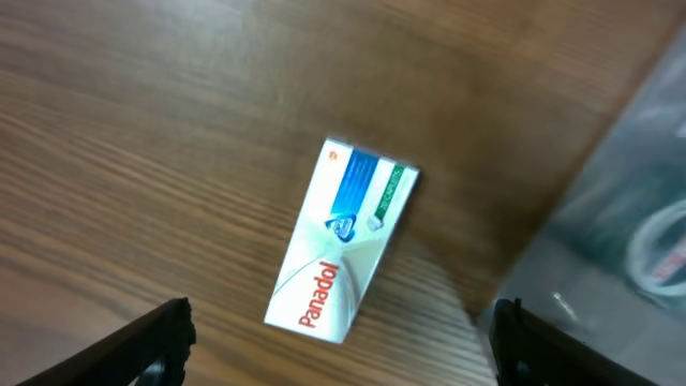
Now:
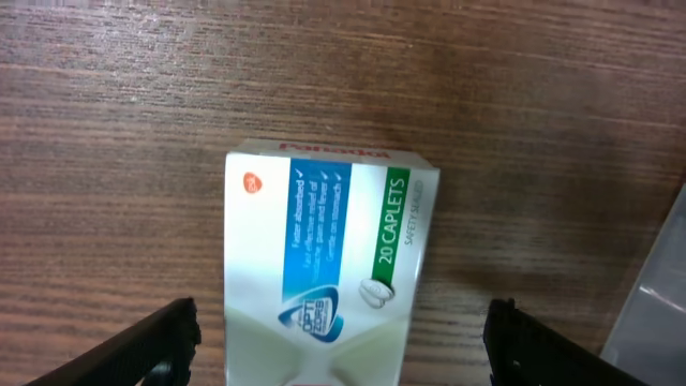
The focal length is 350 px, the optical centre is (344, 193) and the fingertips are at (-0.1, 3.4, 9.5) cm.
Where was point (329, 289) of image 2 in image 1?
[353, 215]
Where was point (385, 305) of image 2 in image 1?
[377, 230]
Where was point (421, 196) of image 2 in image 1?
[406, 182]
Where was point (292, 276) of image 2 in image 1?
[337, 203]
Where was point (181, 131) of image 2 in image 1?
[298, 122]
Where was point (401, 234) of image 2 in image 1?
[393, 197]
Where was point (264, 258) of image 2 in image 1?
[326, 192]
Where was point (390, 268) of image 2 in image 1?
[384, 212]
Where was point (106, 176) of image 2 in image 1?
[254, 134]
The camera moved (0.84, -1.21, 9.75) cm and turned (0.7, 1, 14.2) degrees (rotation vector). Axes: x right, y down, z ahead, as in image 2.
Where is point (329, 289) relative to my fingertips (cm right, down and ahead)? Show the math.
Match in image 1: (353, 215)
Lens distortion: small
With the camera's turn undone = (353, 215) rotated by (-0.7, -1, -14.2) degrees = (353, 217)
Disparity in y = 217 − 289 = -72 px
Pixels from centre = 217 − 193 = 24 px
Depth = (focal length × move down − pixels from centre × move ahead) / disparity = (350 × (-1.21) − 24 × 9.75) / (-72) = (-423.5 − 234) / (-72) = -657.5 / (-72) = 9.1 cm
Right of the camera = (x − centre x) × depth / focal length = (329 − 344) × 9.1 / 350 = -0.4 cm
Down from the camera = (y − centre y) × depth / focal length = (289 − 193) × 9.1 / 350 = 2.5 cm
Offset = (right, down, depth) − fingertips = (-0.4, 2.5, 9.1) − (-0.1, 3.4, 9.5) = (-0.3, -0.9, -0.4) cm
Between the fingers? yes
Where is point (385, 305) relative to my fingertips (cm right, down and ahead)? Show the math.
Match in image 1: (377, 230)
Lens distortion: small
With the camera's turn undone = (377, 230) rotated by (-0.7, -1, -14.2) degrees = (380, 226)
Disparity in y = 226 − 305 = -79 px
Pixels from centre = 226 − 193 = 33 px
Depth = (focal length × move down − pixels from centre × move ahead) / disparity = (350 × (-1.21) − 33 × 9.75) / (-79) = (-423.5 − 321.75) / (-79) = -745.25 / (-79) = 9.4 cm
Right of the camera = (x − centre x) × depth / focal length = (385 − 344) × 9.4 / 350 = 1.1 cm
Down from the camera = (y − centre y) × depth / focal length = (305 − 193) × 9.4 / 350 = 3.0 cm
Offset = (right, down, depth) − fingertips = (1.1, 3.0, 9.4) − (-0.1, 3.4, 9.5) = (1.2, -0.4, -0.1) cm
Between the fingers? yes
